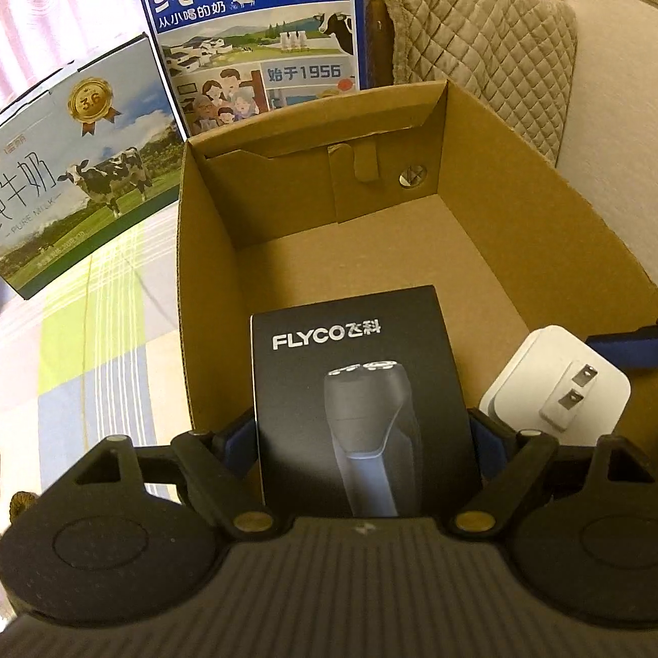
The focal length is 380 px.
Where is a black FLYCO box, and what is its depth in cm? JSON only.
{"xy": [360, 412], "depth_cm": 13.0}
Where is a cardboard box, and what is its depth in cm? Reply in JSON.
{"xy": [515, 254], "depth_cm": 26.8}
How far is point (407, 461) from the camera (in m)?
0.123
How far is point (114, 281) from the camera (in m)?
0.329
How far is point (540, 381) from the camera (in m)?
0.151
